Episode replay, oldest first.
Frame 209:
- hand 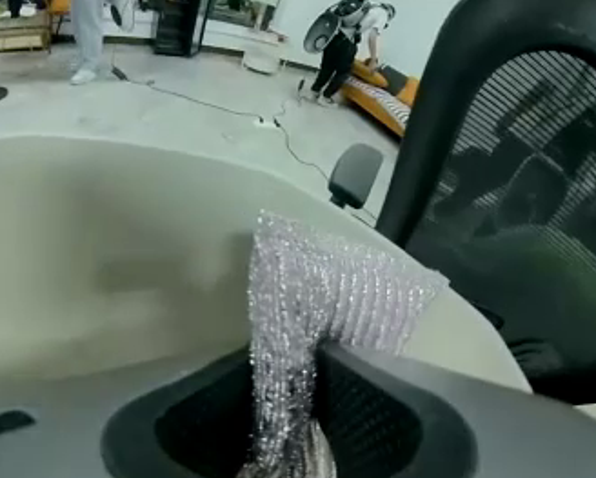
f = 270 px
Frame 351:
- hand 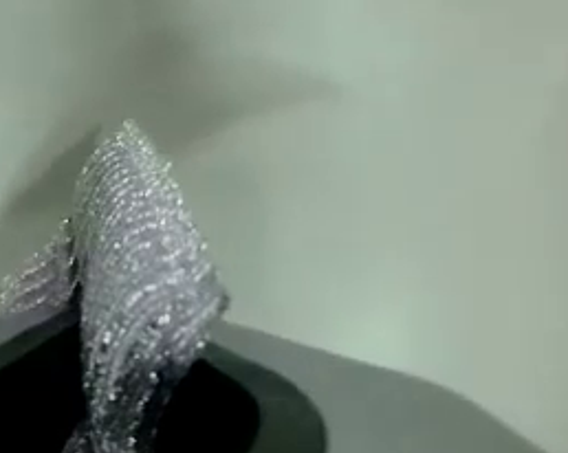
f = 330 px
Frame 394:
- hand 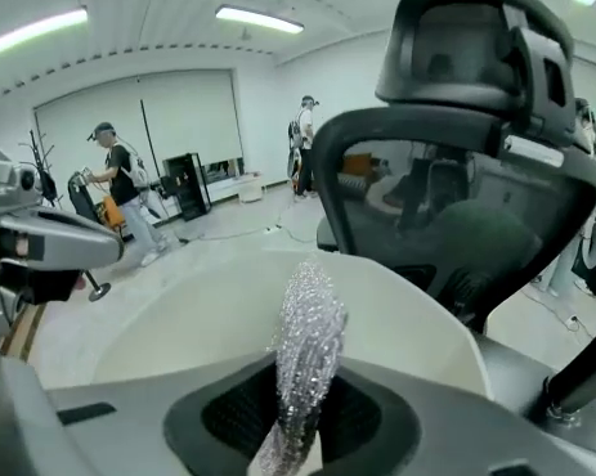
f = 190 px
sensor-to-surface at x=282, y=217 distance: 271.2cm
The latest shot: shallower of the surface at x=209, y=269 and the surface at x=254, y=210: the surface at x=209, y=269
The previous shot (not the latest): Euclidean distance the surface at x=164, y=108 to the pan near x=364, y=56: 8.7cm
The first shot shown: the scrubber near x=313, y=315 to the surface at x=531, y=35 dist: 16.6cm
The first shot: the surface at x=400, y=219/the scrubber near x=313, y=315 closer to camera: the scrubber near x=313, y=315
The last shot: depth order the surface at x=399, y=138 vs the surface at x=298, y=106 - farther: the surface at x=298, y=106
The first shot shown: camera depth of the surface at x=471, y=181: 16.3cm
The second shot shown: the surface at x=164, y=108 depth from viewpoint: 10.9cm
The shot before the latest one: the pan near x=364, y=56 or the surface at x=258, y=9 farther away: the pan near x=364, y=56
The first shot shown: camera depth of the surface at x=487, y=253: 20.2cm
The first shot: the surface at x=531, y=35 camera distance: 8.7cm
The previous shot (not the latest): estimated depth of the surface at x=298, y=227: 14.3cm
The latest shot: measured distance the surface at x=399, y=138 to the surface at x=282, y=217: 254.4cm
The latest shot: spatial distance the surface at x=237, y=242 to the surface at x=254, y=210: 106.2cm
